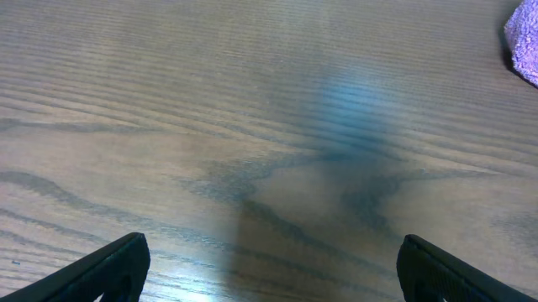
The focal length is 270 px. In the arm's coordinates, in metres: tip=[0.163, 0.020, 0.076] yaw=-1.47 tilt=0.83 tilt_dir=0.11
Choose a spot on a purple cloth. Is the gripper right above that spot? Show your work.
Purple cloth: pixel (522, 24)
Where the gripper would land: (270, 253)
Offset right in the picture ≈ 0.218 m
Offset up in the picture ≈ 0.191 m
Picture right, in the arm's axes = (cos(yaw), sin(yaw)) = (cos(-1.47), sin(-1.47)) = (0.101, -0.995)
Picture up, in the arm's axes = (-sin(yaw), cos(yaw)) = (0.995, 0.101)
Move = offset right · picture right + offset up · picture up = 0.218 · (0.101, -0.995) + 0.191 · (0.995, 0.101) = (0.212, -0.198) m
Goal = tip + move = (0.163, 0.020) + (0.212, -0.198) = (0.375, -0.178) m
Distance to move = √(0.212² + (-0.198)²) = 0.290 m
Lined up (within 0.02 m)? 0.290 ≥ 0.02, so no
